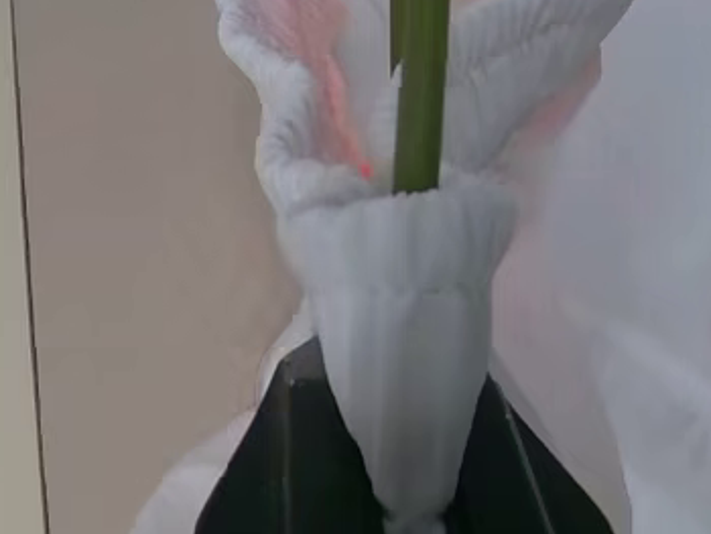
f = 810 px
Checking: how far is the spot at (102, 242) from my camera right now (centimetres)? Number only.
27.1
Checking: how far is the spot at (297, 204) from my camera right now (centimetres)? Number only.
6.7
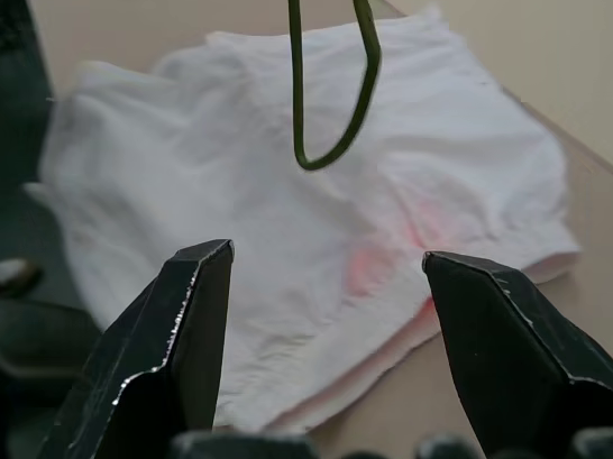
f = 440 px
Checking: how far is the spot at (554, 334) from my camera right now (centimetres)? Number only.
6.4
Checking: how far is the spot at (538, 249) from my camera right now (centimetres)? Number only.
27.1
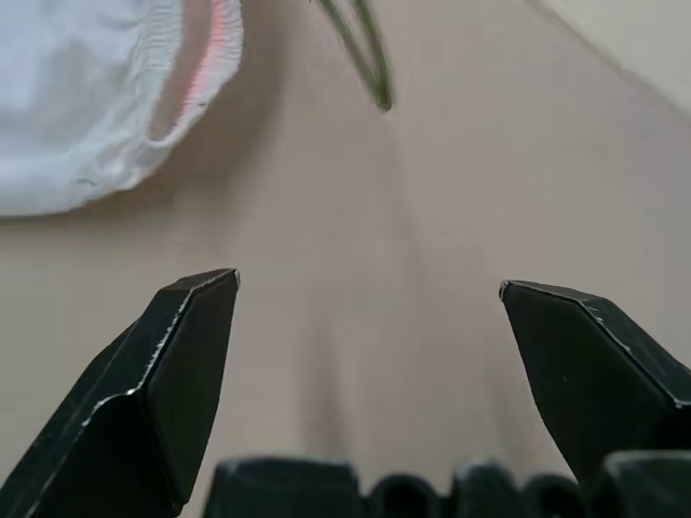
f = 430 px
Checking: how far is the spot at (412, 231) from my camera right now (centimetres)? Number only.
20.7
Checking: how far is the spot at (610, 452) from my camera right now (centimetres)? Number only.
6.5
